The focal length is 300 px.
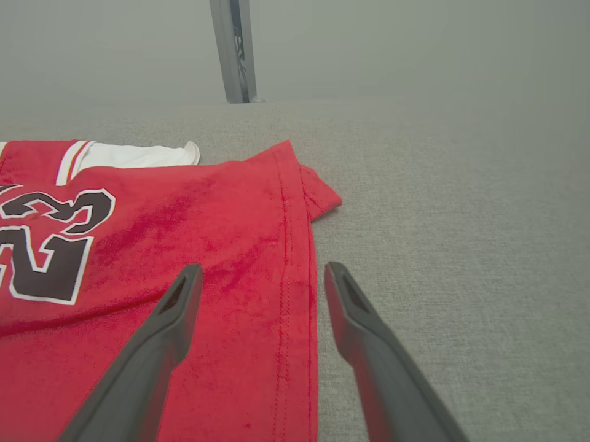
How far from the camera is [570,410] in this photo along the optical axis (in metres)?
0.149

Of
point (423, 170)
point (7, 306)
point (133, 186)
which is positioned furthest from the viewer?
point (423, 170)

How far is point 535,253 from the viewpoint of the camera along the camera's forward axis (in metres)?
0.216

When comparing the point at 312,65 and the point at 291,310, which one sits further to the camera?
the point at 312,65

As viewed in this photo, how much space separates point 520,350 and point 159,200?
0.763 ft

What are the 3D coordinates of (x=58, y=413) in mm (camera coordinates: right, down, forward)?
(-121, 99, 133)

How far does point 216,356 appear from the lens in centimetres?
15.4

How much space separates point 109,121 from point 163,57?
0.316m

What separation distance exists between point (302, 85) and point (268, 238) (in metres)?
0.554

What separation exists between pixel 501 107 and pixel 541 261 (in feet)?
0.801

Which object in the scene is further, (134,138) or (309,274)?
(134,138)

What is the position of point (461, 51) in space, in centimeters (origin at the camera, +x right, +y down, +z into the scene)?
(31.1, -31.9, 62.7)

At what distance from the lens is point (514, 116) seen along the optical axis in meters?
0.368

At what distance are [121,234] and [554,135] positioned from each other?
0.411 m

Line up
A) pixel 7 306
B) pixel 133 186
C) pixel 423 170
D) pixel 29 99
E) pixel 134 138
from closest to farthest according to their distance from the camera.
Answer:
pixel 7 306 → pixel 133 186 → pixel 423 170 → pixel 134 138 → pixel 29 99

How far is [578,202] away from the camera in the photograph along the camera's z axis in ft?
0.837

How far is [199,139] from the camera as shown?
31.5 cm

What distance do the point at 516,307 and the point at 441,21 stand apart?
0.589 meters

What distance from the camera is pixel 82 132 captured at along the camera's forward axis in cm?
33.8

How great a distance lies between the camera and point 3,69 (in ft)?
1.922

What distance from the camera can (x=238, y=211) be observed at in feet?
0.711

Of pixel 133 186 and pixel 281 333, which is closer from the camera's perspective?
pixel 281 333

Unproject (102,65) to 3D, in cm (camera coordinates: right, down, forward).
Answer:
(-39.5, -32.1, 60.0)
